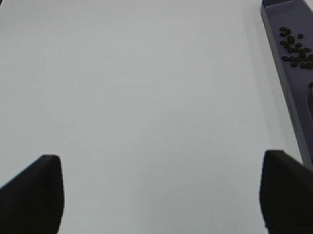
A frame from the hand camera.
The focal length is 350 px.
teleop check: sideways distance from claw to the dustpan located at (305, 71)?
8.1 in to the right

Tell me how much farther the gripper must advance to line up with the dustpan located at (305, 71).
14.3 in

